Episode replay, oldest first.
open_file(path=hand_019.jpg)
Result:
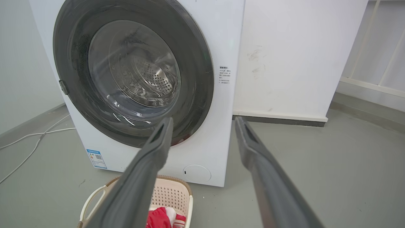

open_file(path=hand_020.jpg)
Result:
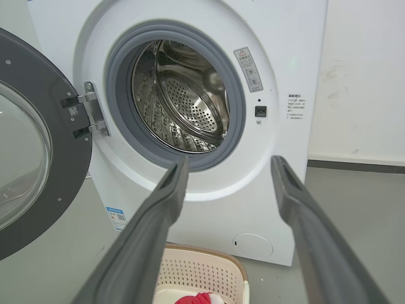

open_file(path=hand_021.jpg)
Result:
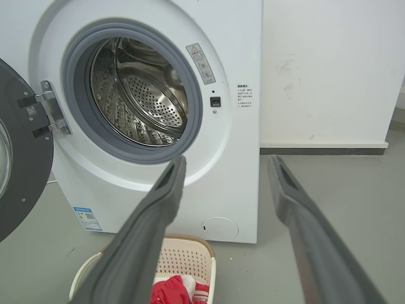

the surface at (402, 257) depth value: 55.8 cm
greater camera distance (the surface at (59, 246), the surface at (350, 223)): the surface at (59, 246)
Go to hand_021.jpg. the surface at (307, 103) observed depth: 96.3 cm
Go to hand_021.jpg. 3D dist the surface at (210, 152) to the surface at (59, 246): 69.2 cm
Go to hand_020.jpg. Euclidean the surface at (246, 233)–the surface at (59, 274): 62.4 cm
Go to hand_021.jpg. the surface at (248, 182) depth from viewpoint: 53.1 cm
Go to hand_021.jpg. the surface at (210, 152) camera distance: 52.8 cm
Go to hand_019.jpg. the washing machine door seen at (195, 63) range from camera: 39.5 cm
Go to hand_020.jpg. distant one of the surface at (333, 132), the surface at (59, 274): the surface at (333, 132)
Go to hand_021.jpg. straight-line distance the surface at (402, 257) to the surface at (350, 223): 16.6 cm
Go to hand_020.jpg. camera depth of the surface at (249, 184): 48.3 cm
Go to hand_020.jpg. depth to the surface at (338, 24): 72.3 cm
